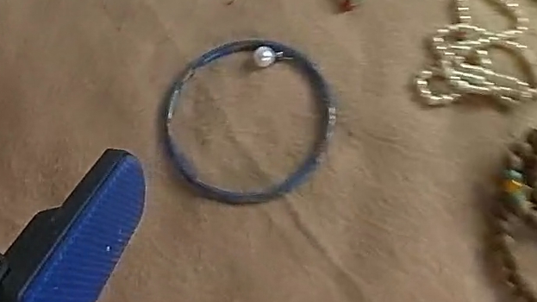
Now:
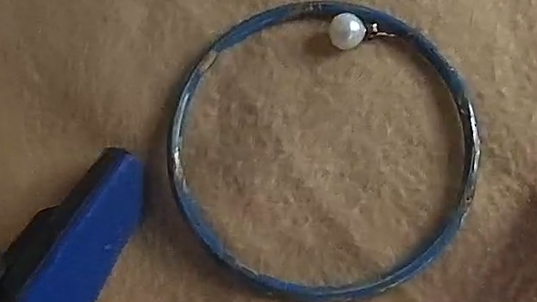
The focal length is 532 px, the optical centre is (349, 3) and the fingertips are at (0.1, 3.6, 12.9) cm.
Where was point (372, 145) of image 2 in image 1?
[275, 119]
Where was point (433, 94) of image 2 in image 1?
[311, 91]
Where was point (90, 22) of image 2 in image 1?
[121, 55]
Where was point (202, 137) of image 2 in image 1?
[183, 115]
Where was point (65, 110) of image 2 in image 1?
[109, 104]
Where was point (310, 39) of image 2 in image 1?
[245, 61]
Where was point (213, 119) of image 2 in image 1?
[190, 105]
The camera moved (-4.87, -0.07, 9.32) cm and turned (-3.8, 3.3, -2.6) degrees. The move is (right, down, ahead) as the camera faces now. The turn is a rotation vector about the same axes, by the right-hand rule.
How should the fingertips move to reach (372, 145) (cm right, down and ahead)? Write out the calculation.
Match in image 1: (275, 119)
Lens distortion: small
With the camera's turn undone = (275, 119) rotated by (3.8, -3.3, 2.6) degrees = (240, 79)
Shift in x = 240 - 372 = -132 px
Pixels from centre = 240 - 349 = -109 px
Depth = (focal length * move right - pixels from centre * move ahead) / shift = (532 * (-4.87) - (-109) * 9.32) / (-132) = (-2590.84 - (-1015.88)) / (-132) = -1574.96 / (-132) = 11.9 cm
Right of the camera = (x - centre x) * depth / focal length = (372 - 349) * 11.9 / 532 = 0.5 cm
Down from the camera = (y - centre y) * depth / focal length = (145 - 3) * 11.9 / 532 = 3.2 cm
From the fingertips = (right, down, depth) - fingertips = (0.5, 3.2, 11.9) - (0.1, 3.6, 12.9) = (0.4, -0.4, -1.0) cm
If I closed now, would that point be between the fingertips? yes
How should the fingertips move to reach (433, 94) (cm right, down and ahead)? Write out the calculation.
Match in image 1: (311, 91)
Lens distortion: small
With the camera's turn undone = (311, 91) rotated by (3.8, -3.3, 2.6) degrees = (277, 53)
Shift in x = 277 - 433 = -156 px
Pixels from centre = 277 - 349 = -72 px
Depth = (focal length * move right - pixels from centre * move ahead) / shift = (532 * (-4.87) - (-72) * 9.32) / (-156) = (-2590.84 - (-671.04)) / (-156) = -1919.8 / (-156) = 12.3 cm
Right of the camera = (x - centre x) * depth / focal length = (433 - 349) * 12.3 / 532 = 1.9 cm
Down from the camera = (y - centre y) * depth / focal length = (94 - 3) * 12.3 / 532 = 2.1 cm
From the fingertips = (right, down, depth) - fingertips = (1.9, 2.1, 12.3) - (0.1, 3.6, 12.9) = (1.8, -1.5, -0.6) cm
If I closed now, would that point be between the fingertips? maybe
